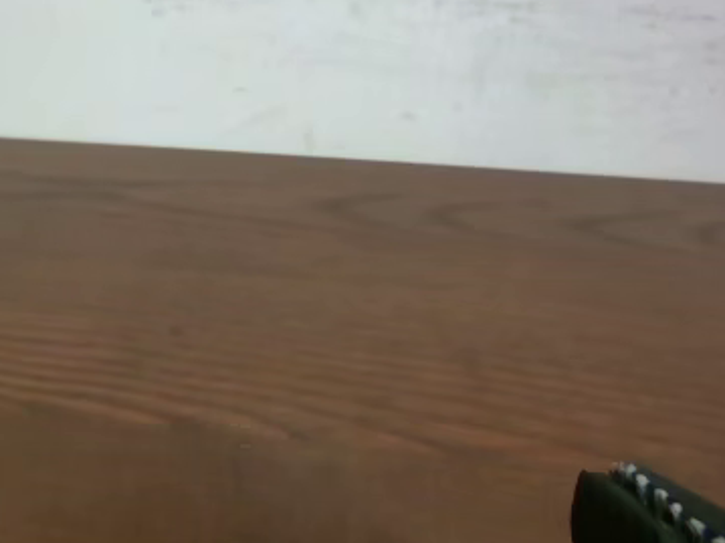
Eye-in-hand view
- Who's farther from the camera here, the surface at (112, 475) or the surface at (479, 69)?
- The surface at (479, 69)
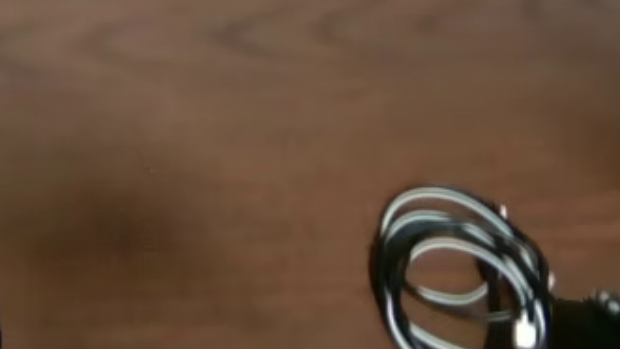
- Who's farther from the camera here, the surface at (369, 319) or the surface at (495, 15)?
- The surface at (495, 15)
